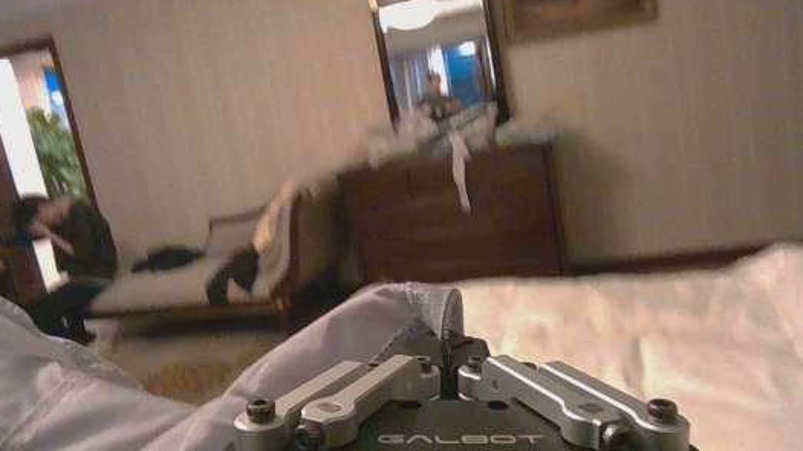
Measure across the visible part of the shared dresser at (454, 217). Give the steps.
Real span ≈ 113.8 cm
Endpoints: (352, 228), (558, 207)
Span in the image = √((558 − 352)² + (228 − 207)²) = 207 px
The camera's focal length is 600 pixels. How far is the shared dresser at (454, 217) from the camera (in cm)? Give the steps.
Depth = focal length × real span ÷ span in the image = 600 × 113.8 ÷ 207 = 329.9 cm
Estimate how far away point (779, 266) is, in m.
1.44
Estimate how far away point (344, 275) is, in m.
4.02
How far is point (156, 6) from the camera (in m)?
4.01
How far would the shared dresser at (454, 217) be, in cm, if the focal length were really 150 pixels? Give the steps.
Depth = focal length × real span ÷ span in the image = 150 × 113.8 ÷ 207 = 82.5 cm
